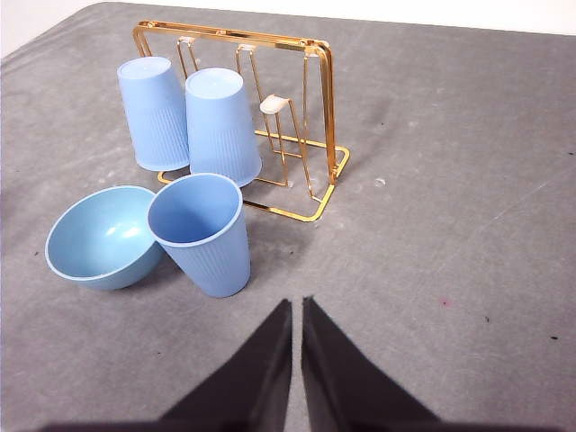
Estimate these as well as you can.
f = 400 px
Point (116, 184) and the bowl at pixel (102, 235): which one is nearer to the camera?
bowl at pixel (102, 235)

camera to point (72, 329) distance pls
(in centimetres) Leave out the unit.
39.9

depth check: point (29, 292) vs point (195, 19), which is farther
point (195, 19)

